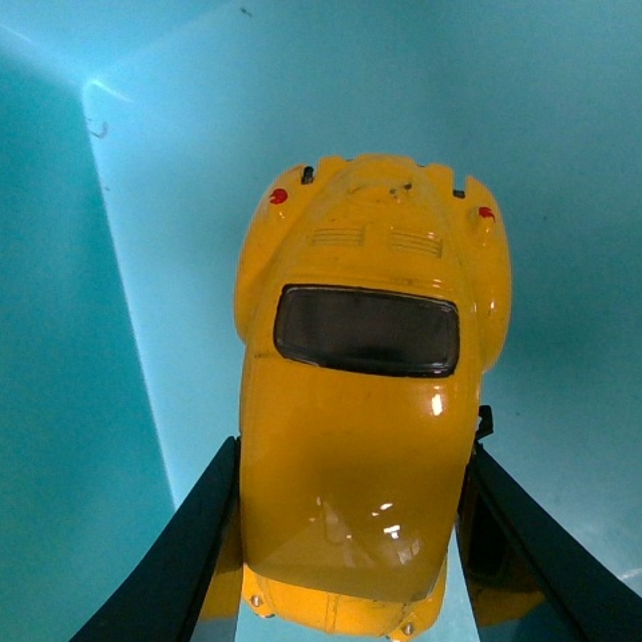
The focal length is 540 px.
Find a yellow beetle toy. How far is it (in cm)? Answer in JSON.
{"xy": [371, 403], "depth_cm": 7.6}
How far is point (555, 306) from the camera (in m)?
0.155
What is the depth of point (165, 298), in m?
0.202
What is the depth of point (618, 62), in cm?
14.8
